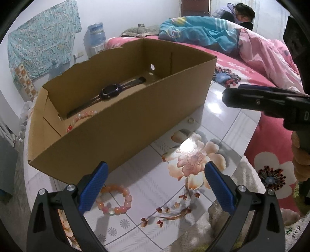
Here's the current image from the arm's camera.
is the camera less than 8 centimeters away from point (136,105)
No
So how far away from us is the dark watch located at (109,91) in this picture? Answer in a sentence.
The range from the camera to the dark watch located at (109,91) is 26.9 centimeters.
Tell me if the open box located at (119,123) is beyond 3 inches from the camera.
Yes
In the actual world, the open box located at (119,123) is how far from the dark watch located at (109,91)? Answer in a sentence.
Measured in 3D, the distance from the open box located at (119,123) to the dark watch located at (109,91) is 19.5 centimeters.
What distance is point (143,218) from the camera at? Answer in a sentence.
In camera coordinates, point (143,218) has a depth of 13.2 centimeters.
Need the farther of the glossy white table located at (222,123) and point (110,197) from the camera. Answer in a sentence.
Between the glossy white table located at (222,123) and point (110,197), the one lying at greater depth is the glossy white table located at (222,123).
